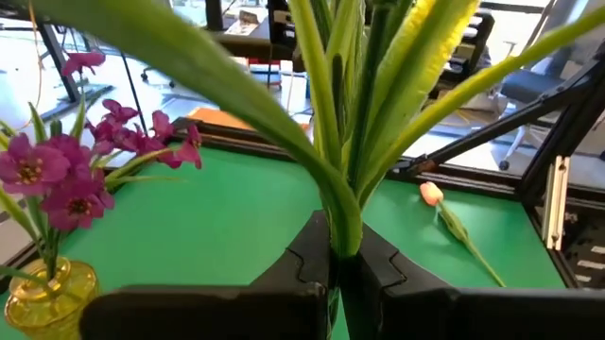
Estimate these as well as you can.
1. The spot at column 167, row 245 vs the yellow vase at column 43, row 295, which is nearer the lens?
The yellow vase at column 43, row 295 is closer.
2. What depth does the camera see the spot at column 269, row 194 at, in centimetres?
Roughly 54.7 centimetres.
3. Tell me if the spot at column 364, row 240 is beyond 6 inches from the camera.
no
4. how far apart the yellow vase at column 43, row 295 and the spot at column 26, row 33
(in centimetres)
They're about 419.2 centimetres apart.
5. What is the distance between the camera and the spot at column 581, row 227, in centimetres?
Estimated at 56.4 centimetres.
